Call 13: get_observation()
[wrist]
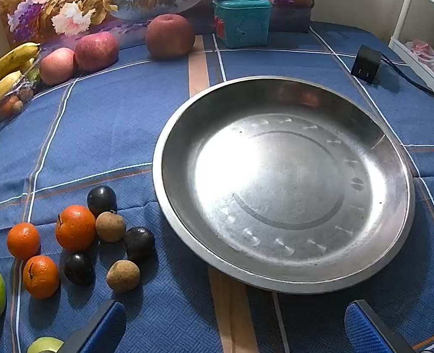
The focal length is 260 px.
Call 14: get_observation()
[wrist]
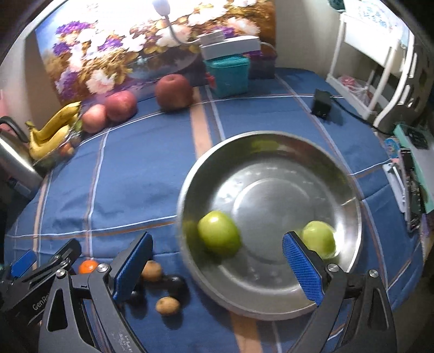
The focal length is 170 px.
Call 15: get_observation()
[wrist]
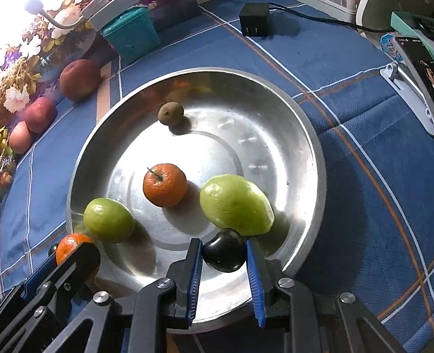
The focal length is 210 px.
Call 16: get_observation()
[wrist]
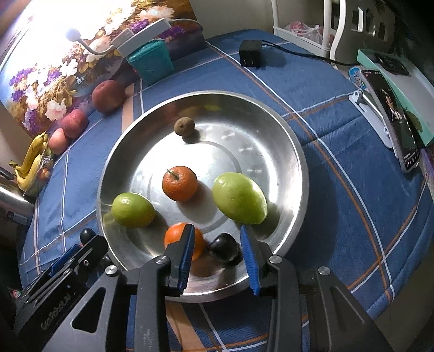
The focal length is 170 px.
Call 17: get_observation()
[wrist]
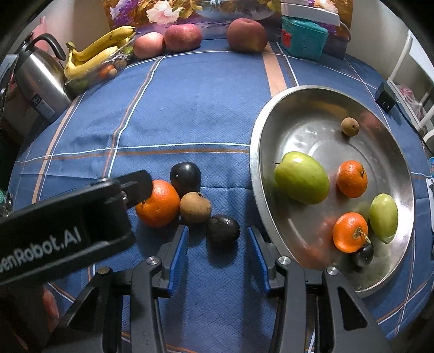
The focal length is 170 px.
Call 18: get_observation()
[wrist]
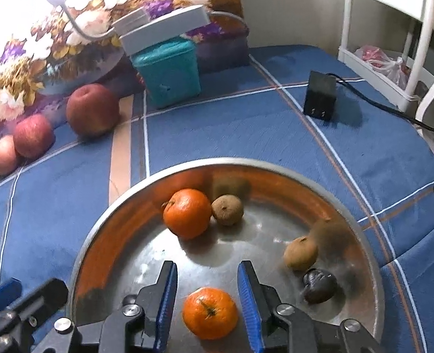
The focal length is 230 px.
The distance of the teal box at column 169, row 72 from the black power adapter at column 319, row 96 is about 18.8 centimetres.
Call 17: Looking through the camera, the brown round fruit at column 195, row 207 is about 12.8 centimetres away.
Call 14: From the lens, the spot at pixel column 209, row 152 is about 20.8 centimetres away.
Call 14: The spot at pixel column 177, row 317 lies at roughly 14.7 centimetres from the camera.
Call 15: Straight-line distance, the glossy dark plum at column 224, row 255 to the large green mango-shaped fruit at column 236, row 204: 3.3 centimetres.
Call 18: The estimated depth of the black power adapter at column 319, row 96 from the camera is 24.3 centimetres.
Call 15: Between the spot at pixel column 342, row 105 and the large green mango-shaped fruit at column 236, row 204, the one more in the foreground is the large green mango-shaped fruit at column 236, row 204.
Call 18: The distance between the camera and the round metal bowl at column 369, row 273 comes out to 12.4 centimetres.
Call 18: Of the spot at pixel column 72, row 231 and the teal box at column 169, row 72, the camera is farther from the teal box at column 169, row 72.
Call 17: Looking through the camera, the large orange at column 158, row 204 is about 12.2 centimetres away.
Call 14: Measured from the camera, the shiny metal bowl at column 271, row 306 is 13.1 centimetres away.
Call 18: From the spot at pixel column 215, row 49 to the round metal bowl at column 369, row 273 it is 36.7 centimetres.
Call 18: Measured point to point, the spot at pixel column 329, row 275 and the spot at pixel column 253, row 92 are 25.9 centimetres apart.
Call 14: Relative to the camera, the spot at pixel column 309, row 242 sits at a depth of 15.5 centimetres.
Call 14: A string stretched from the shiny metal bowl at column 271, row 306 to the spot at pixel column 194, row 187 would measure 16.0 centimetres.
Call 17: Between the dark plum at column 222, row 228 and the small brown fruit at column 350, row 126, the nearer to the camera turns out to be the dark plum.
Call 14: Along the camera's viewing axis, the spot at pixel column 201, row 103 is 30.8 centimetres out.
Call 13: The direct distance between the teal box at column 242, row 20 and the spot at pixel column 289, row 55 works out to 9.2 centimetres.
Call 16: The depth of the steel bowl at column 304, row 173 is 12.8 centimetres.
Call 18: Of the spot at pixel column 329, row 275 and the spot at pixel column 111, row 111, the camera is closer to the spot at pixel column 329, row 275.
